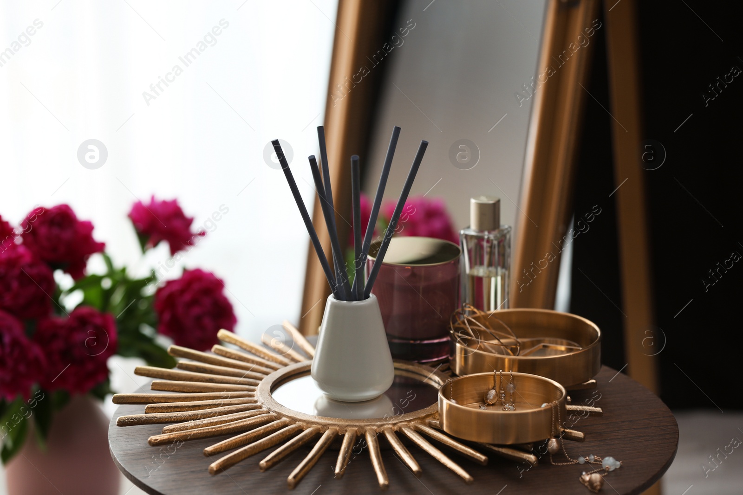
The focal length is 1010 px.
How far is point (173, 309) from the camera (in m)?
0.97
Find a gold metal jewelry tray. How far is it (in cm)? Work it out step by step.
Position in the image: (533, 332)
Edges: (452, 346), (600, 347)
Size in pixels = sqrt((600 - 452)**2 + (347 - 346)**2) = 148 px
True size ~ 11.9 cm
Distance from the camera = focal length * true size / size in pixels = 1010 * 11.9 / 148 = 81.2 cm
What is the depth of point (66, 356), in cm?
89.9
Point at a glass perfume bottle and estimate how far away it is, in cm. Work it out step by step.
Position in the image: (486, 255)
Edges: (485, 196), (486, 310)
Size in pixels = sqrt((486 - 485)**2 + (310 - 196)**2) = 114 px
True size ~ 10.4 cm
Distance from the camera = focal length * true size / size in pixels = 1010 * 10.4 / 114 = 92.1 cm
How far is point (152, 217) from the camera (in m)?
1.03
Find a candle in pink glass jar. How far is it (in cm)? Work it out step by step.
Position in the image: (418, 294)
Edges: (416, 237), (419, 361)
Size in pixels = sqrt((419 - 416)**2 + (361 - 237)**2) = 124 px
True size ~ 10.7 cm
Distance from the camera = focal length * true size / size in pixels = 1010 * 10.7 / 124 = 87.2 cm
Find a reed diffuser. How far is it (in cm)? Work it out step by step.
Position in the image: (351, 304)
Edges: (322, 127), (354, 399)
Size in pixels = sqrt((354 - 322)**2 + (399 - 127)**2) = 274 px
True size ~ 21.0 cm
Distance from the camera = focal length * true size / size in pixels = 1010 * 21.0 / 274 = 77.4 cm
